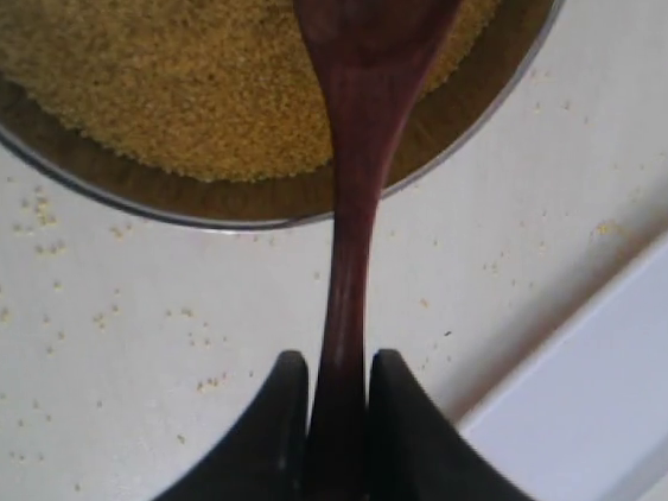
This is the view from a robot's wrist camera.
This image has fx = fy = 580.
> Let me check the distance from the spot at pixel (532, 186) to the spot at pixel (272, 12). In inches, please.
Looks like 6.0 inches.
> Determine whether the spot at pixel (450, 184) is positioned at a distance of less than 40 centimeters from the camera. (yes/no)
Yes
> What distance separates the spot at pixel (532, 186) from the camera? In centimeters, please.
It's roughly 25.1 centimeters from the lens.
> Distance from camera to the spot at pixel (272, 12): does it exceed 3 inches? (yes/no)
Yes
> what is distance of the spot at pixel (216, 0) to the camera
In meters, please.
It's 0.133 meters away.
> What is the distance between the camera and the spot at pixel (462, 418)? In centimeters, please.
Roughly 29.6 centimeters from the viewpoint.
